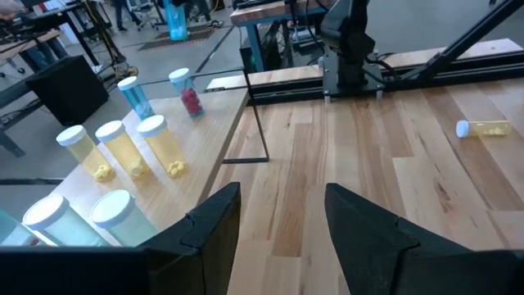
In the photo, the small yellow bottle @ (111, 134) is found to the left of the gripper.
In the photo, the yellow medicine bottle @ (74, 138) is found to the left of the gripper.
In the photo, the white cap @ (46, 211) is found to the left of the gripper.
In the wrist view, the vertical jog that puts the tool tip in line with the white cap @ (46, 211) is 4.6cm down.
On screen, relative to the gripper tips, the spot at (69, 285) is lower.
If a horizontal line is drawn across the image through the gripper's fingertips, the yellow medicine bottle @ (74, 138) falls above it.
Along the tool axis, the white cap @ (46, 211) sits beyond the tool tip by 5.7cm.
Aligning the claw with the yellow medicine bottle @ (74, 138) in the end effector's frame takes 20.3cm left and 2.5cm down.
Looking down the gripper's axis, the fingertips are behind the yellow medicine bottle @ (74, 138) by 15.6cm.
